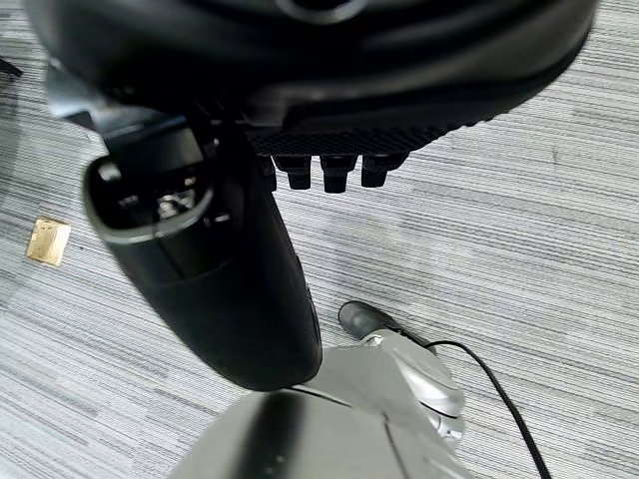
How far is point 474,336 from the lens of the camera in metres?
0.574

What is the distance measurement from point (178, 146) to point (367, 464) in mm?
132

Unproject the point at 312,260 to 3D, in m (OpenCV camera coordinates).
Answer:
(-0.015, 0.025, 0.651)

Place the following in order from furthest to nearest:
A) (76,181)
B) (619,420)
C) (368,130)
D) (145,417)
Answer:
(76,181) > (145,417) > (619,420) > (368,130)

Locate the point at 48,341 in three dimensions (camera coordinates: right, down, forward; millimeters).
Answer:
(-690, 236, 763)

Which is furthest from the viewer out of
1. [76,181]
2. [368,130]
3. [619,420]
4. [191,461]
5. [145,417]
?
[76,181]

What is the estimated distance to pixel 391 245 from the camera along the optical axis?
2.028ft

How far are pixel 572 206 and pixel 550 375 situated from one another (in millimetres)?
316

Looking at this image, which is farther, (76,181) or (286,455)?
(76,181)

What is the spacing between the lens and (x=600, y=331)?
53.6 cm

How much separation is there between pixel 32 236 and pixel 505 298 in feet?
3.848

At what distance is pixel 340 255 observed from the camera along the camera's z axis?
638 mm

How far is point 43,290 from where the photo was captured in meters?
0.787

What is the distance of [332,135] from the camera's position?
70 millimetres

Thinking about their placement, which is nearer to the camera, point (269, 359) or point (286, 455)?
point (269, 359)

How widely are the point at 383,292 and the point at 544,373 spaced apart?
0.320 m

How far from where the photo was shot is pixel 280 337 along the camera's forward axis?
0.256ft

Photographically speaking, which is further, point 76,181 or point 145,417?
point 76,181

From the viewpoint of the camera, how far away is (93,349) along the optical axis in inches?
28.83

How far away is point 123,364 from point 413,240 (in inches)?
28.49

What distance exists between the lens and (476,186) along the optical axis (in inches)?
23.50

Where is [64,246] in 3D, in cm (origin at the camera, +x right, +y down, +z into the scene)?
(-66.8, -0.6, 78.9)

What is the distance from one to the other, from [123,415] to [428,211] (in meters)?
0.824
